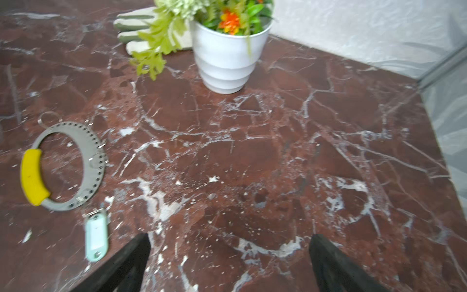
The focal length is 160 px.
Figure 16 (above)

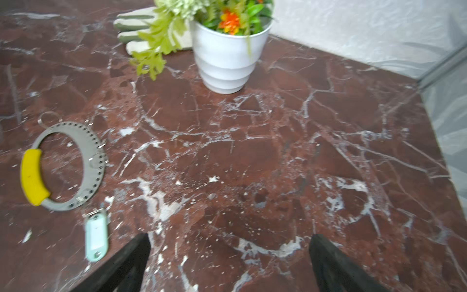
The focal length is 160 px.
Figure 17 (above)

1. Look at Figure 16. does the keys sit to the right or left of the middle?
left
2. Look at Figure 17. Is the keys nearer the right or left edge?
left
